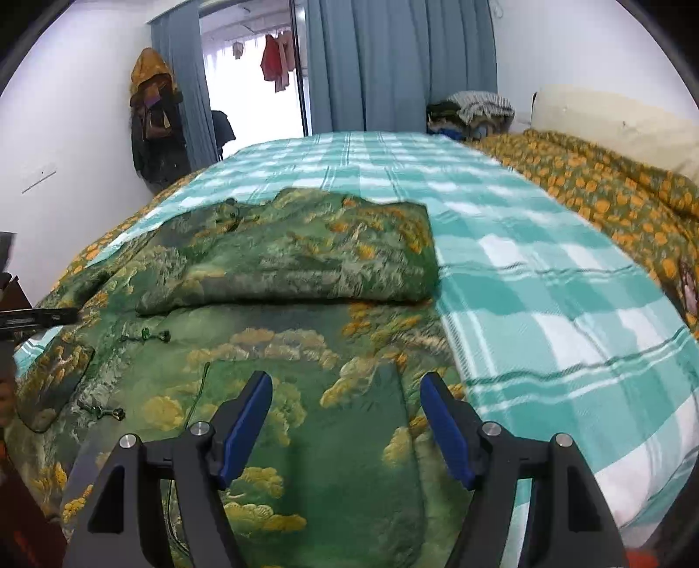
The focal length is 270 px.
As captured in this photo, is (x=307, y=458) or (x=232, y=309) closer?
(x=307, y=458)

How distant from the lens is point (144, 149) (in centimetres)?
152.2

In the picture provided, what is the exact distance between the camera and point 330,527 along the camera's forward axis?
0.321 feet

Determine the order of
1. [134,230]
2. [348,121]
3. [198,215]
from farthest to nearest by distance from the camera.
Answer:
1. [348,121]
2. [134,230]
3. [198,215]

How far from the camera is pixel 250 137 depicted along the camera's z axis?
2631 mm

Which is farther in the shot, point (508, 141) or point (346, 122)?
point (346, 122)

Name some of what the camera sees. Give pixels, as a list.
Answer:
- orange quilt (612, 197)

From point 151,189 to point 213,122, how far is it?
0.99 m

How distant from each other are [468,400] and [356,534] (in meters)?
0.12

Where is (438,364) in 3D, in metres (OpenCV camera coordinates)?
(0.064, 0.042, 0.172)

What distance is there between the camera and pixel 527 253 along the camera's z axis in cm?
34.1

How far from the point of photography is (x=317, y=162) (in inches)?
33.25

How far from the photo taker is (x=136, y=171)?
1.66m

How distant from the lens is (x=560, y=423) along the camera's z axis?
0.467 ft

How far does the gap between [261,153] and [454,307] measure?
130.8 centimetres

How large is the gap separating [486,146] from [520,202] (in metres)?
0.86

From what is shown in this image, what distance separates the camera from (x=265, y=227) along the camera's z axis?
349 millimetres

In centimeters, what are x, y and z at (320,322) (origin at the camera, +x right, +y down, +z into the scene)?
(-1.9, 1.6, 21.5)
